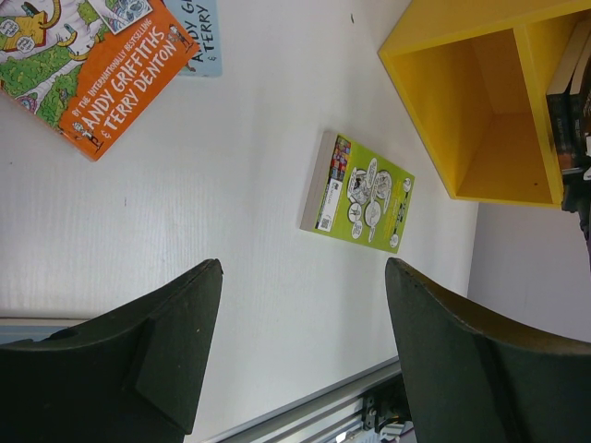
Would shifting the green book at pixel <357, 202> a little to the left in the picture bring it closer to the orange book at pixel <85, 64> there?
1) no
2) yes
2) yes
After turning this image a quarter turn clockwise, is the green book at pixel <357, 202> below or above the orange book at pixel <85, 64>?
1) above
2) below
2) below
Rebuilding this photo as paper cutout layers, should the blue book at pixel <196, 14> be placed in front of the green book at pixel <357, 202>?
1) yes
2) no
1) yes
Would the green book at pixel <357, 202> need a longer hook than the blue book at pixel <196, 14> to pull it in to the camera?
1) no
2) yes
2) yes
